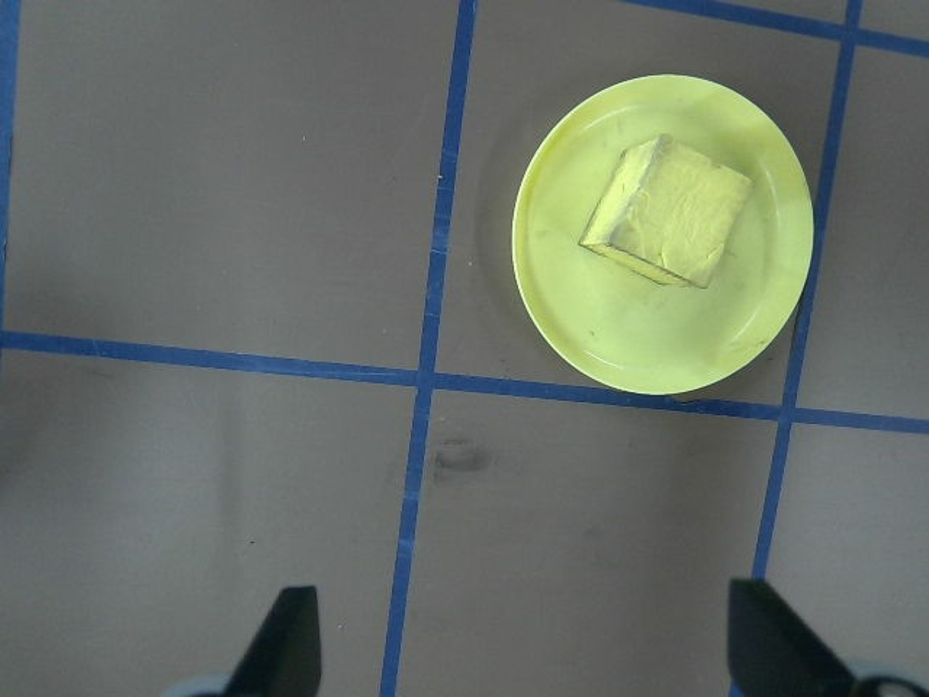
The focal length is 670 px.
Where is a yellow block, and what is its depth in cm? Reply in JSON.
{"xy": [668, 209], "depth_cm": 34.6}
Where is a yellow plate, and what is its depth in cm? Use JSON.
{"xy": [582, 305], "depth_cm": 40.6}
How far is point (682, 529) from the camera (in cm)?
43.8
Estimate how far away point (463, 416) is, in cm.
41.0
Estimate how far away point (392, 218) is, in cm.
38.9
